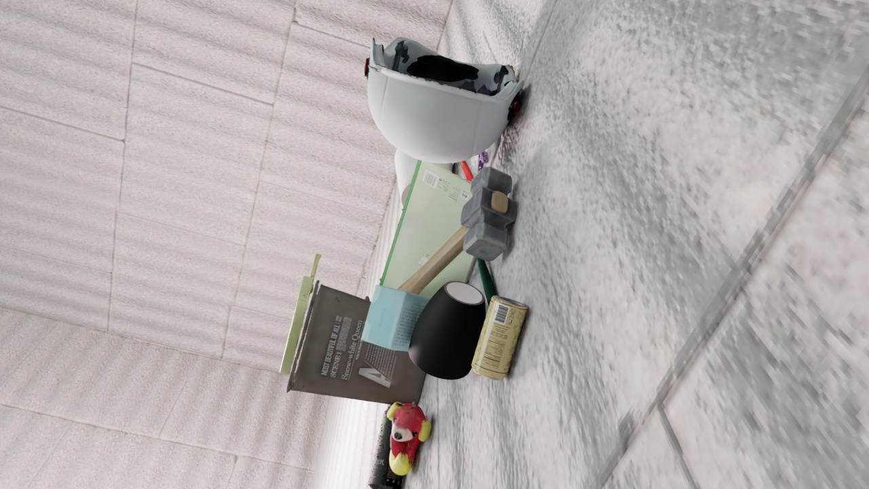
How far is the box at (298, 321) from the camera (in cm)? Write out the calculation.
Edges: (316, 253), (285, 374)
Actual span ≈ 22.3 cm
Span in pixels = √((316 - 285)² + (374 - 253)²) = 125 px
Focal length ≈ 620 px
Distance from the camera = focal length · actual span / span in pixels = 620 · 22.3 / 125 = 110.6 cm
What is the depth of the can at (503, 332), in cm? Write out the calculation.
Edges: (511, 299), (487, 377)
Actual span ≈ 8.3 cm
Span in pixels = √((511 - 487)² + (377 - 299)²) = 82 px
Distance from the camera = focal length · actual span / span in pixels = 620 · 8.3 / 82 = 62.8 cm
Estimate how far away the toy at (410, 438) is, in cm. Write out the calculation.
Edges: (398, 402), (402, 476)
Actual span ≈ 11.2 cm
Span in pixels = √((402 - 398)² + (476 - 402)²) = 74 px
Distance from the camera = focal length · actual span / span in pixels = 620 · 11.2 / 74 = 93.8 cm
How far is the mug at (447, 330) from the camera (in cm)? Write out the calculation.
Edges: (461, 282), (435, 377)
Actual span ≈ 12.3 cm
Span in pixels = √((461 - 435)² + (377 - 282)²) = 98 px
Distance from the camera = focal length · actual span / span in pixels = 620 · 12.3 / 98 = 77.8 cm
